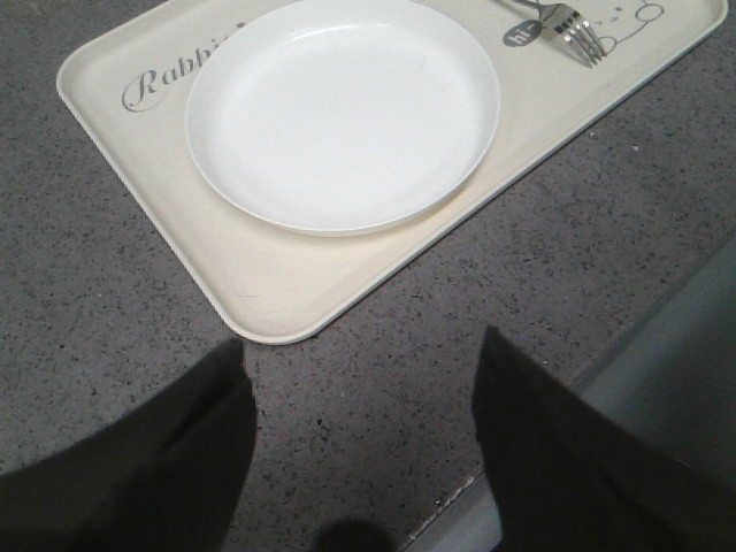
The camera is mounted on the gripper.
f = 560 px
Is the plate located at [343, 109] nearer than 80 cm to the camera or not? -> Yep
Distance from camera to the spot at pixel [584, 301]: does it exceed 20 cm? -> Yep
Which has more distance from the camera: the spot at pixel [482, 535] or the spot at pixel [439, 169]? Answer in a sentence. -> I'd go with the spot at pixel [439, 169].
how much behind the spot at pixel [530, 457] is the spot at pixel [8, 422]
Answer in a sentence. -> The gap is 17.9 cm.
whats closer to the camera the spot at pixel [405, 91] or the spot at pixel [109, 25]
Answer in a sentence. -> The spot at pixel [405, 91] is the nearer one.
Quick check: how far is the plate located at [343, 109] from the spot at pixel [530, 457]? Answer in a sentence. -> That's roughly 28.7 cm.
